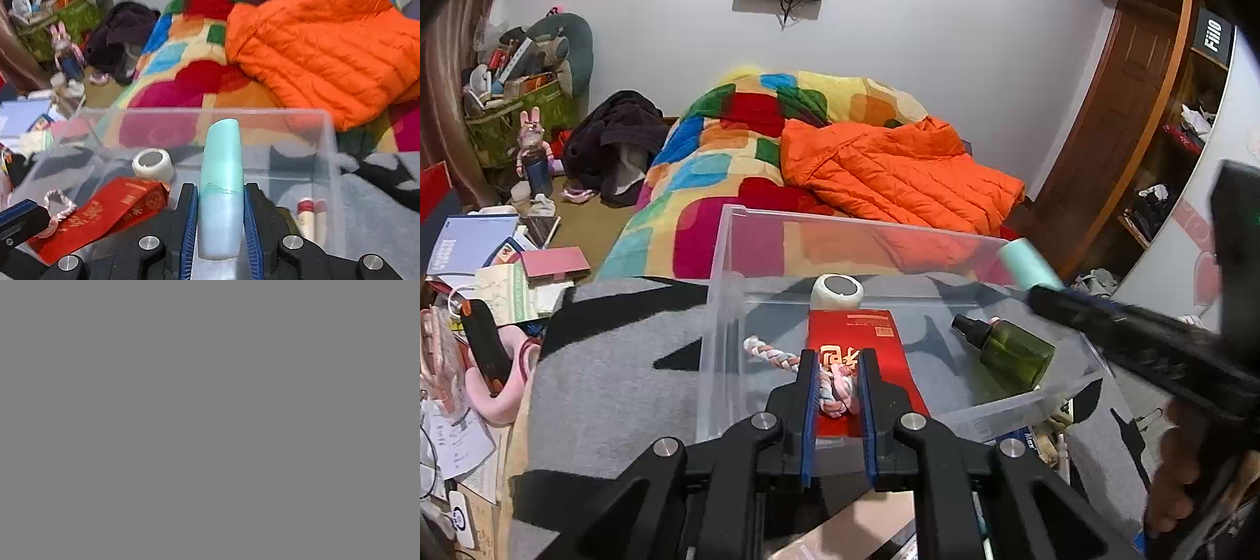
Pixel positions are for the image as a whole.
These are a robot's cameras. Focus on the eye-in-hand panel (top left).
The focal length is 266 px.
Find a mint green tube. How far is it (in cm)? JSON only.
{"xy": [222, 173], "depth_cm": 11.8}
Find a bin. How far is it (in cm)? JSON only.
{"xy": [329, 134], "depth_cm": 18.8}
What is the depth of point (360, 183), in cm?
21.0
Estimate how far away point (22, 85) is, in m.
1.49
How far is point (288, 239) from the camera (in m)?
0.08
